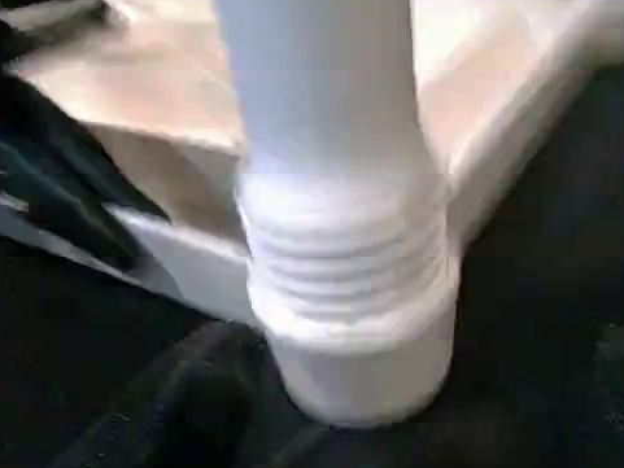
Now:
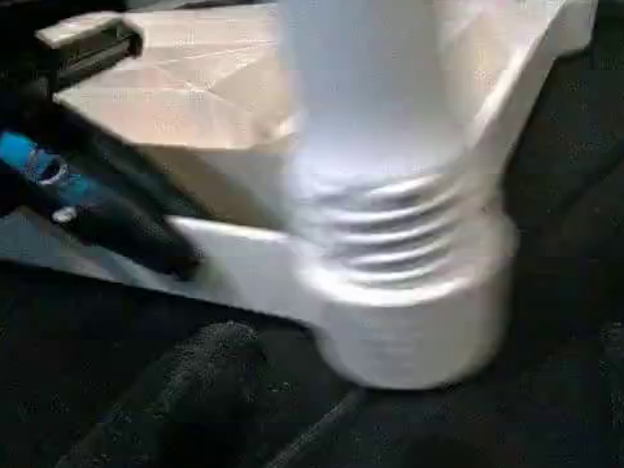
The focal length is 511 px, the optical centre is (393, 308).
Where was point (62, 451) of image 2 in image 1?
out of view
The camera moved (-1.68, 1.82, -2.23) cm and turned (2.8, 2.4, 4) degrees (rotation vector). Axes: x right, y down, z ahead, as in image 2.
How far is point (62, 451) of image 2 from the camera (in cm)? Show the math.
Same point in image 1: out of view, so can't triangulate
Depth by eye ≈ 18.0 cm
